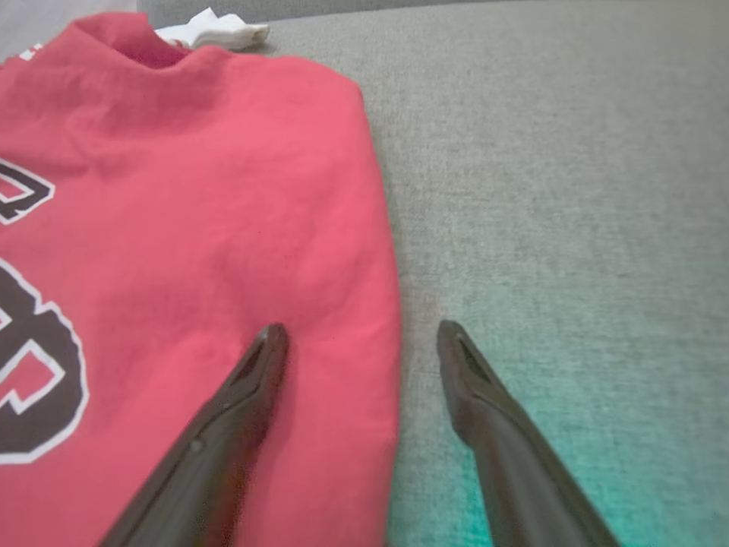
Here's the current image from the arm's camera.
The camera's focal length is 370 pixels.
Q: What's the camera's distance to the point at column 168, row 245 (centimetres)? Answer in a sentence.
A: Seen from the camera, the point at column 168, row 245 lies at a depth of 11.0 centimetres.
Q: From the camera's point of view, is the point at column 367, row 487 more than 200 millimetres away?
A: No.
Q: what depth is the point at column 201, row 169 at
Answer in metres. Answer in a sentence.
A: Measured from the camera, the point at column 201, row 169 is 0.122 metres away.
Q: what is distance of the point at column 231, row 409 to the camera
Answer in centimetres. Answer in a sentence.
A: Seen from the camera, the point at column 231, row 409 lies at a depth of 7.7 centimetres.
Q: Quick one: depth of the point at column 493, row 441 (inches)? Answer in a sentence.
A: The distance between the lens and the point at column 493, row 441 is 2.8 inches.
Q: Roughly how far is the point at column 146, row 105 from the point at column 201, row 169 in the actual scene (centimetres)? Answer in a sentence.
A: The Euclidean distance from the point at column 146, row 105 to the point at column 201, row 169 measures 4.1 centimetres.
